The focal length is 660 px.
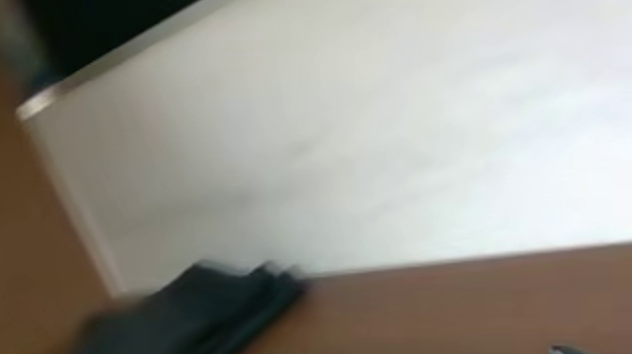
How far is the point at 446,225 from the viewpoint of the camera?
0.748 m

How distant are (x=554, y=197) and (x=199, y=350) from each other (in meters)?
0.403

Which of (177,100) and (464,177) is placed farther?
(177,100)

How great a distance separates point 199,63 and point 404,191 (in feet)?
1.004

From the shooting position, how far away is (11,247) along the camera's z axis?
3.340 feet

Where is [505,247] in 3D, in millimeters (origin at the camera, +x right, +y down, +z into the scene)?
(192, 72, 722)

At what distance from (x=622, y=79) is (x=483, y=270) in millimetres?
233

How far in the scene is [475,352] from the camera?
0.582 metres

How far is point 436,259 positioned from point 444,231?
0.134 ft

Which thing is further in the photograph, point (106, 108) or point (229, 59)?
point (106, 108)

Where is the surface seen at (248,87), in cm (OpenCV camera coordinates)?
(-8.6, -11.1, 81.2)

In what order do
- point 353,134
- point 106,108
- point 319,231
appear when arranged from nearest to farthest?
point 353,134, point 319,231, point 106,108

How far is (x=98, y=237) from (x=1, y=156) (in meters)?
0.222

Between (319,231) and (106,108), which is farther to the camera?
(106,108)

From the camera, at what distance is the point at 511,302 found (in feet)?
2.091

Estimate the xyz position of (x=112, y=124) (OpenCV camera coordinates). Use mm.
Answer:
(-316, -81, 986)

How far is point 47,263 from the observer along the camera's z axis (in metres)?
1.069

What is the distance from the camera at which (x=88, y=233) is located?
1.127 meters

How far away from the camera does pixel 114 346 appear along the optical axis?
31.92 inches

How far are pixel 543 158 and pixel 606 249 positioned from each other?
0.099 meters

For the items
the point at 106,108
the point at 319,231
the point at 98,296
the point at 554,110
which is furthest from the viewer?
the point at 98,296

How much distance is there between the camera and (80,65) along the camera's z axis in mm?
1010

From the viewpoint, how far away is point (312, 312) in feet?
2.553
